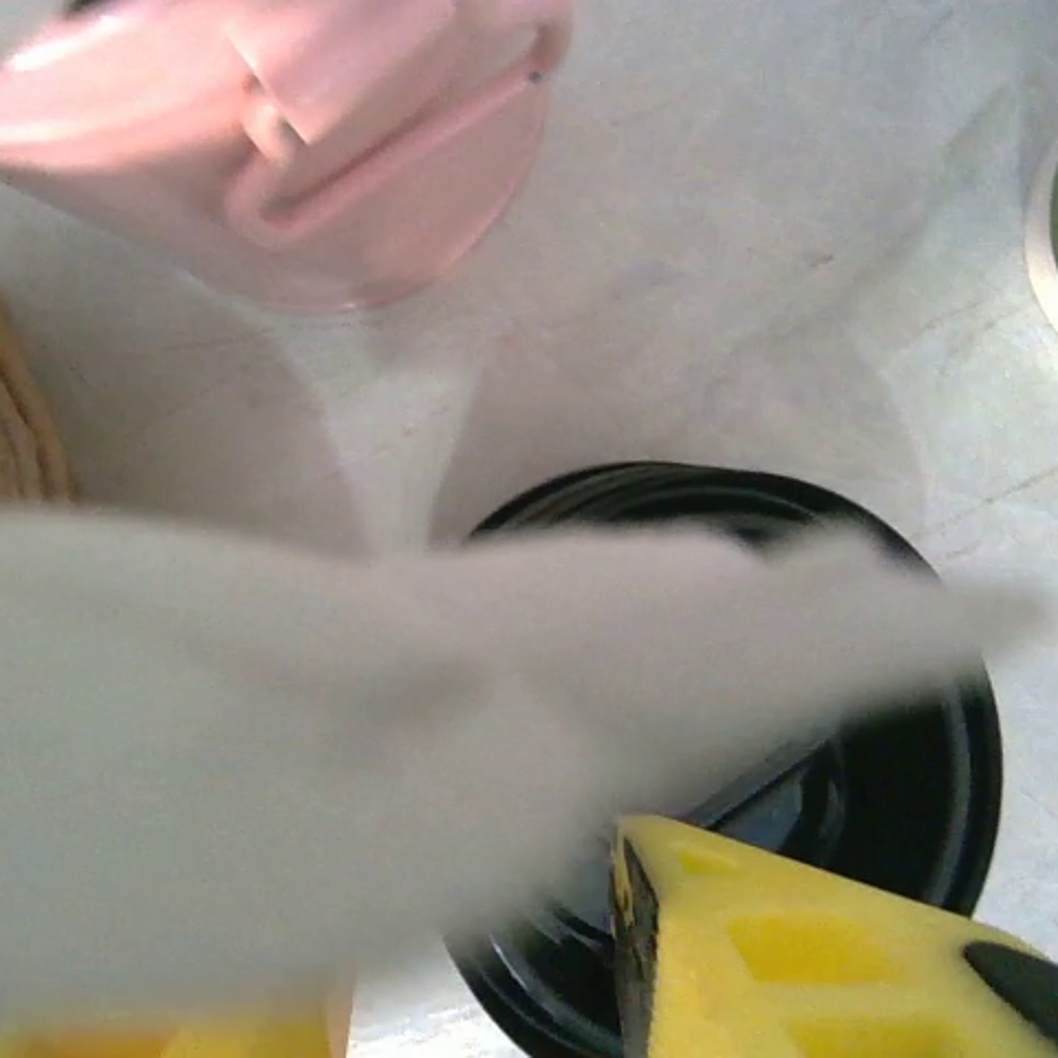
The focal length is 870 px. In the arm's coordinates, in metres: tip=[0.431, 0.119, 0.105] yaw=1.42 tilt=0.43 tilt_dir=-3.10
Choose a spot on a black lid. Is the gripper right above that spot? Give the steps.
Black lid: at (891, 803)
Where the gripper would land: (522, 683)
Gap right in the picture ≈ 0.060 m
Gap up in the picture ≈ -0.011 m
Picture right, in the arm's axes = (cos(yaw), sin(yaw)) = (cos(1.42), sin(1.42)) = (0.150, 0.989)
Picture up, in the arm's axes = (-sin(yaw), cos(yaw)) = (-0.989, 0.150)
Move = gap right · picture right + gap up · picture up = 0.060 · (0.150, 0.989) + (-0.011) · (-0.989, 0.150) = (0.020, 0.058) m
Goal = tip + move = (0.431, 0.119) + (0.020, 0.058) = (0.451, 0.177) m
Length of the move = √(0.020² + 0.058²) = 0.061 m
Lined up (within 0.02 m)? 0.061 ≥ 0.02, so no
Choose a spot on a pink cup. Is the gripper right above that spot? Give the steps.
Pink cup: at (294, 93)
Where the gripper would land: (522, 683)
Gap right in the picture ≈ -0.016 m
Gap up in the picture ≈ 0.077 m
Picture right, in the arm's axes = (cos(yaw), sin(yaw)) = (cos(1.42), sin(1.42)) = (0.150, 0.989)
Picture up, in the arm's axes = (-sin(yaw), cos(yaw)) = (-0.989, 0.150)
Move = gap right · picture right + gap up · picture up = -0.016 · (0.150, 0.989) + 0.077 · (-0.989, 0.150) = (-0.079, -0.004) m
Goal = tip + move = (0.431, 0.119) + (-0.079, -0.004) = (0.352, 0.115) m
Length of the move = √((-0.079)² + (-0.004)²) = 0.079 m
Lined up (within 0.02 m)? 0.079 ≥ 0.02, so no
